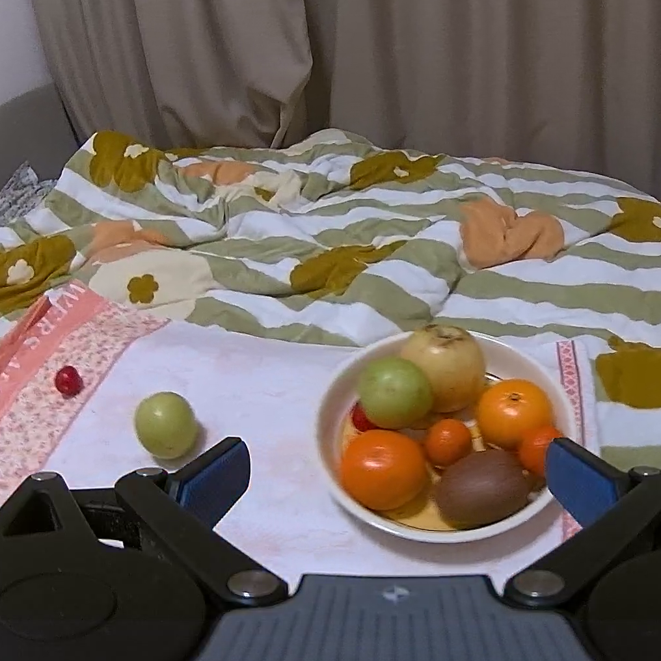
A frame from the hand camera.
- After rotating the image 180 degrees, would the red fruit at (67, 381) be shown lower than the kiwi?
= yes
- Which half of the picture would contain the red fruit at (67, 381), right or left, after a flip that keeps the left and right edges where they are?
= left
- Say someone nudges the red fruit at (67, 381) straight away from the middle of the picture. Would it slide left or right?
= left
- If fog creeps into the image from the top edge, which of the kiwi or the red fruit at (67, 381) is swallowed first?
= the red fruit
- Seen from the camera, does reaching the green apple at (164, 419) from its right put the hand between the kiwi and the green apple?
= yes
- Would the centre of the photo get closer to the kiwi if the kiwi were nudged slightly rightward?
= no
